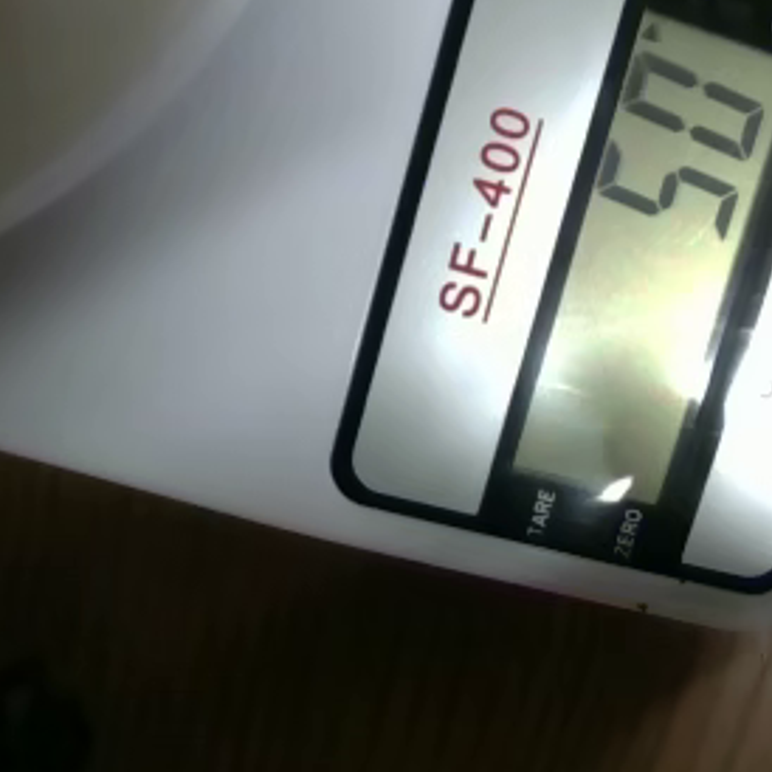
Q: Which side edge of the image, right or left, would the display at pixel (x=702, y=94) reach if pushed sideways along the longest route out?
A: left
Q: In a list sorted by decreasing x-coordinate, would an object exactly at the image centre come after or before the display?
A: after
